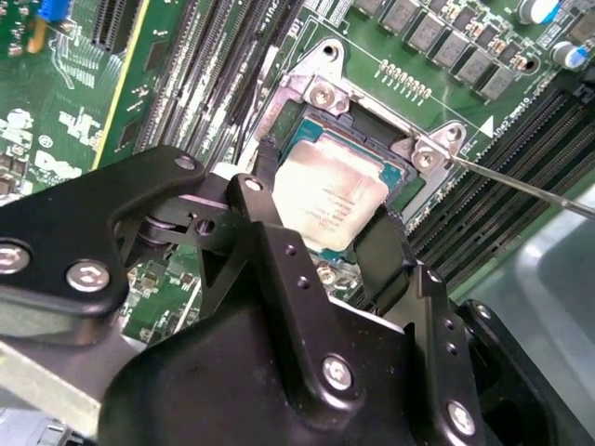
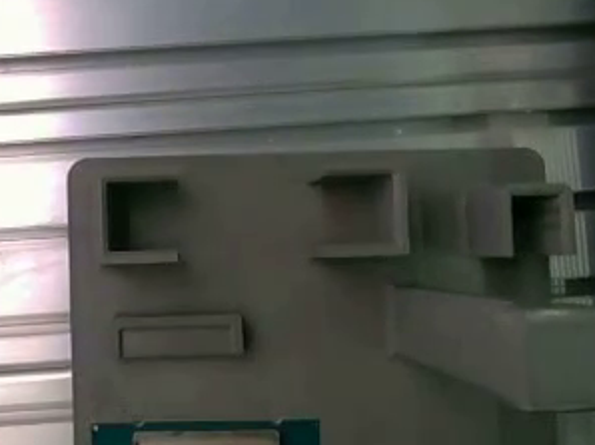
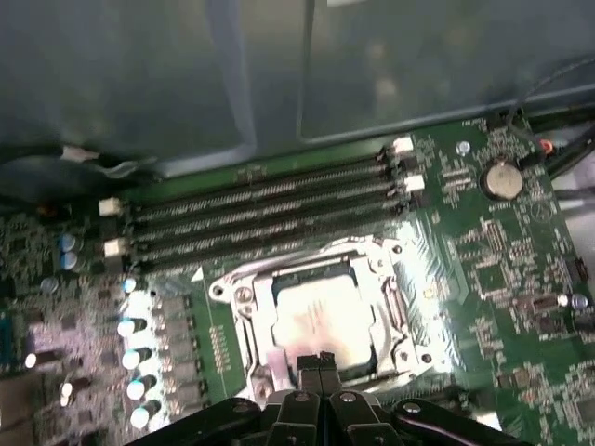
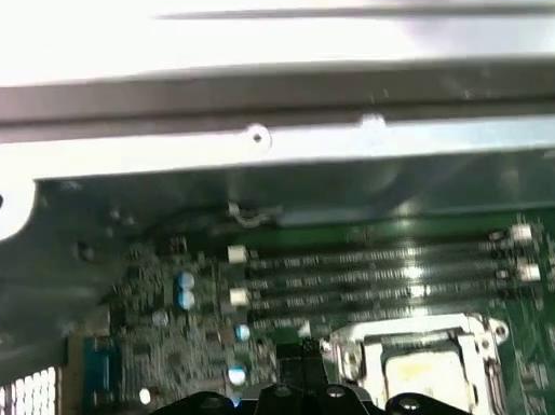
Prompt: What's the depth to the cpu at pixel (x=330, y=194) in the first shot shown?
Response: 143 mm

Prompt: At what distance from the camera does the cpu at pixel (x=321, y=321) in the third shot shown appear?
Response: 177 mm

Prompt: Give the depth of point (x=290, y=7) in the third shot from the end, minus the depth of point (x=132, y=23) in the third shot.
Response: 279 mm

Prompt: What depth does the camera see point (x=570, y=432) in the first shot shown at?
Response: 85 mm

